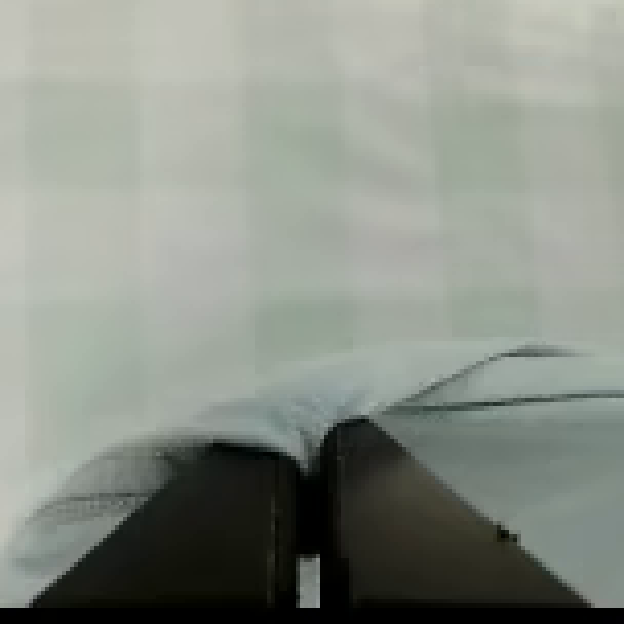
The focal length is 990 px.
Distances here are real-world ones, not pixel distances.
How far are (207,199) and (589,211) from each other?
0.156m

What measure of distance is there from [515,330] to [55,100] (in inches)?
7.49

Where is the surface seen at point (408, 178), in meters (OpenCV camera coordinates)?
(0.037, -0.051, 0.378)

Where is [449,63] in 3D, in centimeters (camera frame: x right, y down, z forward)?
(5.5, -10.0, 39.2)

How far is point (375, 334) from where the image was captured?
1.192ft

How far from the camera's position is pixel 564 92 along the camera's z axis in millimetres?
404

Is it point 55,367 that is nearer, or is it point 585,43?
point 55,367

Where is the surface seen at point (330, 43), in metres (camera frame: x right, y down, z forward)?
(0.007, -0.104, 0.379)

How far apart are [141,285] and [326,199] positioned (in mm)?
76

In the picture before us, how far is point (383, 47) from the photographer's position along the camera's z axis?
38.5 centimetres

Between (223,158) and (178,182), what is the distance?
0.064 feet

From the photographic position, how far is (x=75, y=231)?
13.39 inches

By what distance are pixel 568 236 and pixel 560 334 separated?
4.1 centimetres

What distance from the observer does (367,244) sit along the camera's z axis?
14.51 inches

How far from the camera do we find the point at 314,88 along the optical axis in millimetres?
374

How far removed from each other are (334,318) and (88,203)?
0.316ft

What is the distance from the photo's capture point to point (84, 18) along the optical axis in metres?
0.354

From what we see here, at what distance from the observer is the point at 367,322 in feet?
1.191

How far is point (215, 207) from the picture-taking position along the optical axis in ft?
1.165
